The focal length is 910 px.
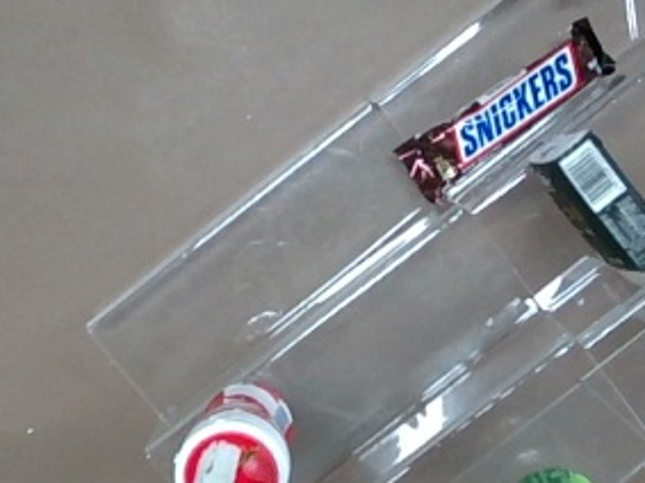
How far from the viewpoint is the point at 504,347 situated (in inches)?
23.02

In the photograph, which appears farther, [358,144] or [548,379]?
[358,144]

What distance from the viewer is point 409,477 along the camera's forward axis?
0.500m

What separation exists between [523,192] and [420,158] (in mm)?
116

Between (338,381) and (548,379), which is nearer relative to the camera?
(548,379)

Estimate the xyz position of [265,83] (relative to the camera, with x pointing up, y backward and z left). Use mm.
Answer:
(102, -584, 36)

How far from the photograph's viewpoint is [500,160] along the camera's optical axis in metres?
0.522

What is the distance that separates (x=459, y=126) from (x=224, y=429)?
20.5 cm

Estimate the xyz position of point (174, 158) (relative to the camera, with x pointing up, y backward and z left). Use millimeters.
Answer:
(54, -588, 95)

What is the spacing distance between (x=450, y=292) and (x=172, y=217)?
18.7 centimetres

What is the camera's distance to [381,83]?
1.903 feet

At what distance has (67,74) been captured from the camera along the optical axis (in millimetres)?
585

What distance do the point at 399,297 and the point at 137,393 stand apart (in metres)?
0.184

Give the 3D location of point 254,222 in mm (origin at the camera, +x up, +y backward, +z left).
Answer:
(12, -587, 44)

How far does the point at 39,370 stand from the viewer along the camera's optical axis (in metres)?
0.600

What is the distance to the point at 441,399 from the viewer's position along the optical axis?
56.2cm

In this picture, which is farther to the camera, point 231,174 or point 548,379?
point 231,174

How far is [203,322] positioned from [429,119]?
19.6 centimetres

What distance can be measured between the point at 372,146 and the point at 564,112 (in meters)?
0.126

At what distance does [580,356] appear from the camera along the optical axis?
46.0 centimetres

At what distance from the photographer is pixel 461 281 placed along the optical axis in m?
0.591
